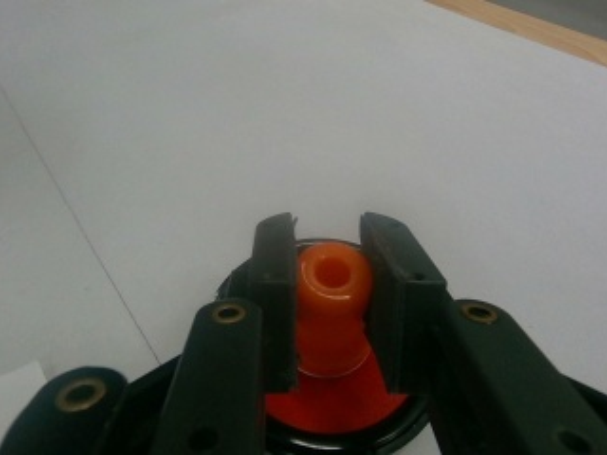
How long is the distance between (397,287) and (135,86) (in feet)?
0.68

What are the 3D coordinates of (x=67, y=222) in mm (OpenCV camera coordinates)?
(-92, -2, 157)

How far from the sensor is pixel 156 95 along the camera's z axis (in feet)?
0.72

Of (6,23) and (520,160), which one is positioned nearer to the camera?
(520,160)

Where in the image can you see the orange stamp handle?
[332, 285]

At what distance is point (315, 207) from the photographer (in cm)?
16.7

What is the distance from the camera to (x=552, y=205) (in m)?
0.17

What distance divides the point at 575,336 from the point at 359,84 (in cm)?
16.3

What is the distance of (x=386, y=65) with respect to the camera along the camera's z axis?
0.25 metres

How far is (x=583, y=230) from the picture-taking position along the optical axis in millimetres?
162

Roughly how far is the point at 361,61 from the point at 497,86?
0.08 metres

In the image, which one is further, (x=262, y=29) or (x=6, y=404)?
(x=262, y=29)

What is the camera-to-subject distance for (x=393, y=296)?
77mm

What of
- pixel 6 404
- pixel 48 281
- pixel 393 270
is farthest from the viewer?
pixel 48 281

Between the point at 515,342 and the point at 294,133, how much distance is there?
0.508 ft

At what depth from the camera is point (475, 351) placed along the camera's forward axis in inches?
2.44

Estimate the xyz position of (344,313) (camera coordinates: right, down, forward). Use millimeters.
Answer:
(9, 18, 88)

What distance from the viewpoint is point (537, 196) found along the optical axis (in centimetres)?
17.5
